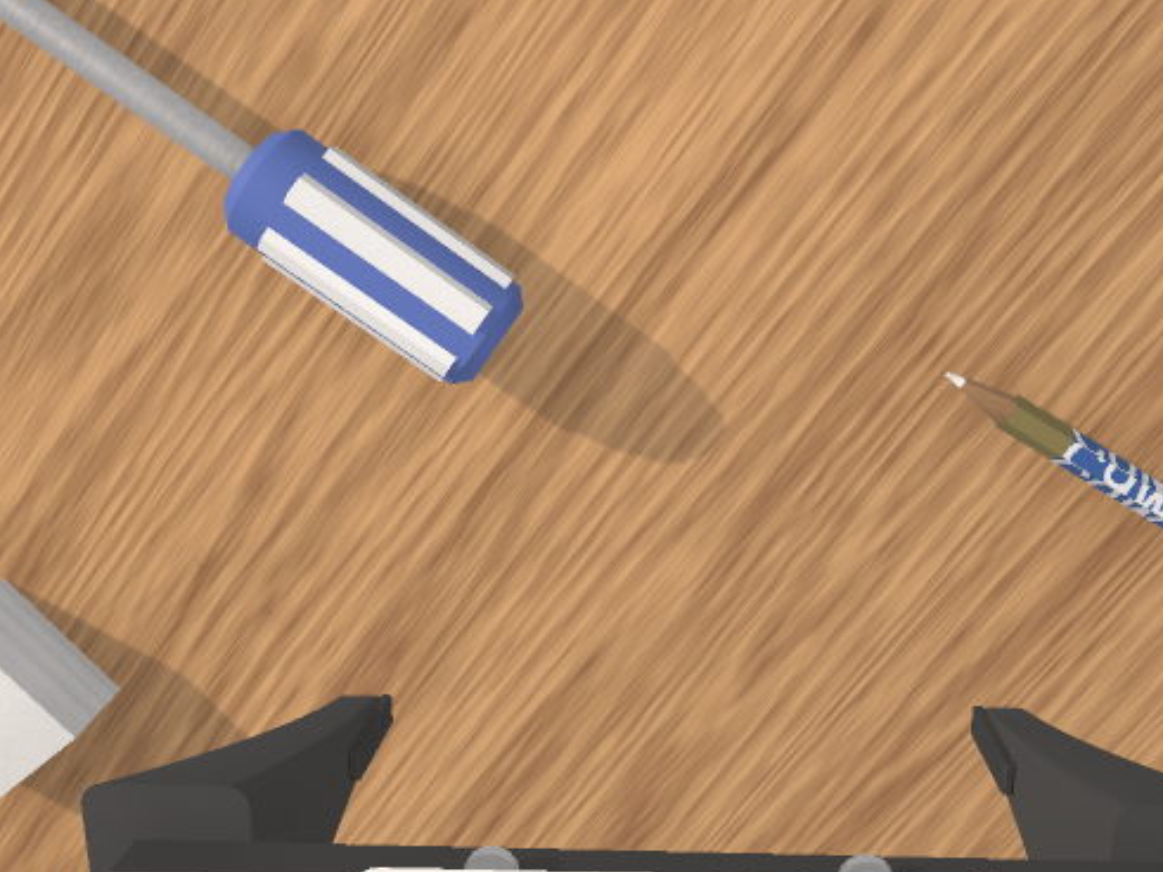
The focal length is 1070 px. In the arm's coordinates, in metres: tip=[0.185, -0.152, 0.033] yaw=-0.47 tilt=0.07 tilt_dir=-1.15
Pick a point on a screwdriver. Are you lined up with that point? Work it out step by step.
Screwdriver: at (283, 190)
Spot straight below the gripper: (661, 493)
Offset right in the image ≈ -0.070 m
Offset up in the image ≈ 0.067 m
Image right, in the arm's axes = (cos(yaw), sin(yaw)) = (cos(-0.47), sin(-0.47)) = (0.892, -0.453)
Image up, in the arm's axes = (-sin(yaw), cos(yaw)) = (0.453, 0.892)
Move = offset right × image right + offset up × image up = -0.070 × (0.892, -0.453) + 0.067 × (0.453, 0.892) = (-0.032, 0.091) m
New position = tip + move = (0.185, -0.152) + (-0.032, 0.091) = (0.153, -0.061) m
Length of the move = √((-0.032)² + 0.091²) = 0.096 m
Lined up (within 0.02 m)? 0.096 ≥ 0.02, so no
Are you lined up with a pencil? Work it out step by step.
Pencil: at (1145, 494)
Spot straight below the gripper: (661, 493)
Offset right in the image ≈ 0.105 m
Offset up in the image ≈ 0.003 m
Image right, in the arm's axes = (cos(yaw), sin(yaw)) = (cos(-0.47), sin(-0.47)) = (0.892, -0.453)
Image up, in the arm's axes = (-sin(yaw), cos(yaw)) = (0.453, 0.892)
Move = offset right × image right + offset up × image up = 0.105 × (0.892, -0.453) + 0.003 × (0.453, 0.892) = (0.095, -0.045) m
New position = tip + move = (0.185, -0.152) + (0.095, -0.045) = (0.280, -0.197) m
Length of the move = √(0.095² + (-0.045)²) = 0.105 m
Lined up (within 0.02 m)? 0.105 ≥ 0.02, so no
